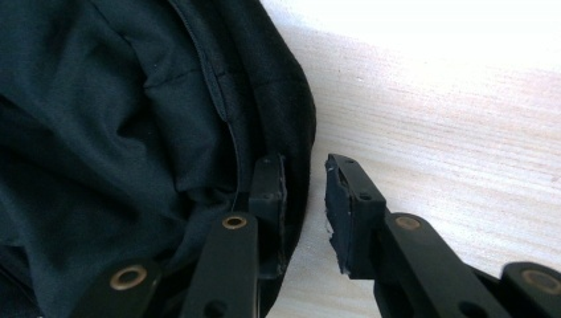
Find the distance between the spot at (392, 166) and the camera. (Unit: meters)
Approximately 0.147 meters
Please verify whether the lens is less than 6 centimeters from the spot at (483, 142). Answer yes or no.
No
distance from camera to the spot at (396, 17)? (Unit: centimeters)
Approximately 13.4 centimeters
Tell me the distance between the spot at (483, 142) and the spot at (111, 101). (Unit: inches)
Approximately 6.4 inches
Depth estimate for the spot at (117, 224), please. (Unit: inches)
Approximately 4.9 inches
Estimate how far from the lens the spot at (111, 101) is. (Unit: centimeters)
Approximately 10.5 centimeters
